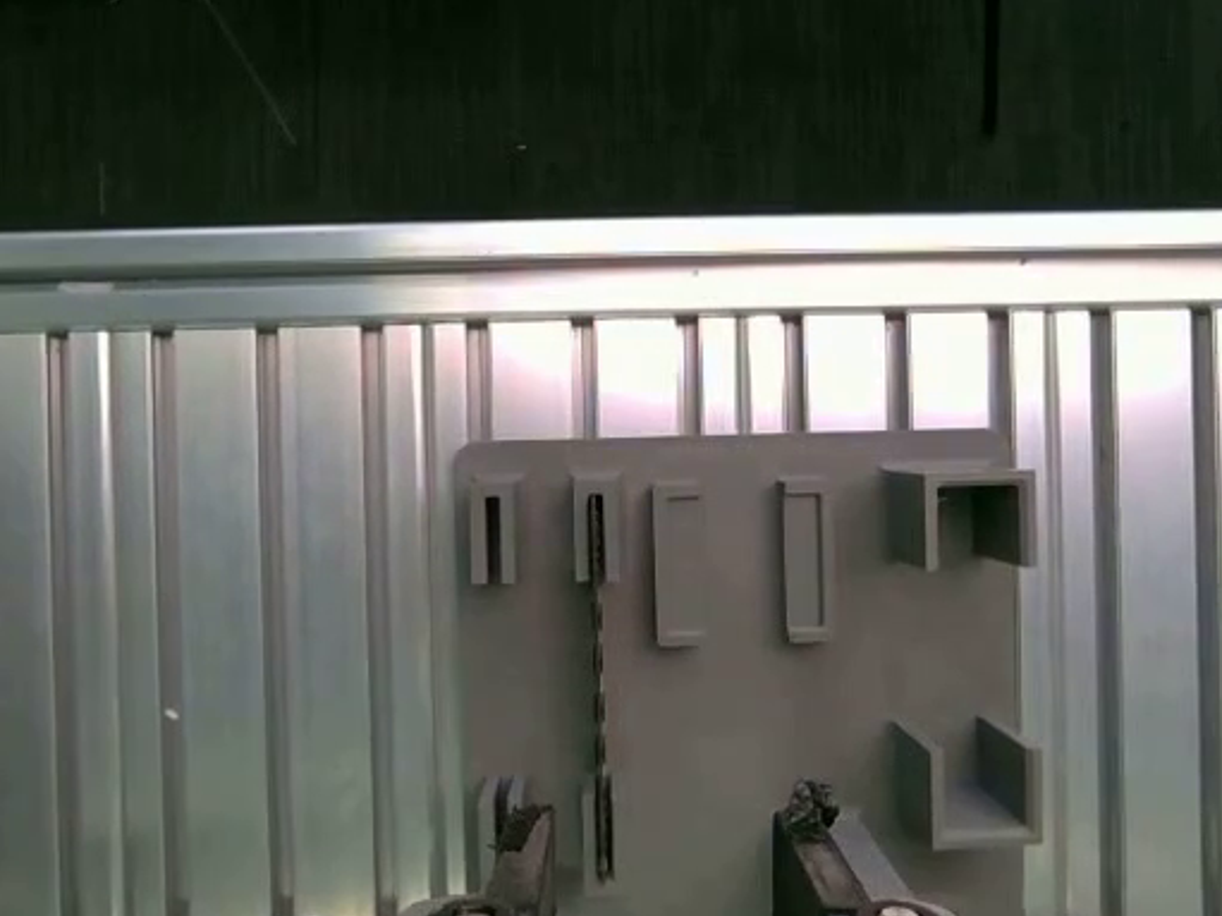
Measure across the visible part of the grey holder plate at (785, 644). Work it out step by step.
Actual size ~ 20.6 cm
Edge pixels: (461, 696), (1014, 686)
Size in pixels = sqrt((1014 - 461)**2 + (696 - 686)**2) = 553 px
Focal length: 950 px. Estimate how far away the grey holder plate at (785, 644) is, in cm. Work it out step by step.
Depth = focal length * actual size / size in pixels = 950 * 20.6 / 553 = 35.4 cm
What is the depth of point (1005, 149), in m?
1.195
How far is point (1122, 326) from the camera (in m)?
0.361
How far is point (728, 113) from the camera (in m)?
1.191
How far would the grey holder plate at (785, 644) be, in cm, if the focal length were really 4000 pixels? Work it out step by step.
Depth = focal length * actual size / size in pixels = 4000 * 20.6 / 553 = 149.0 cm
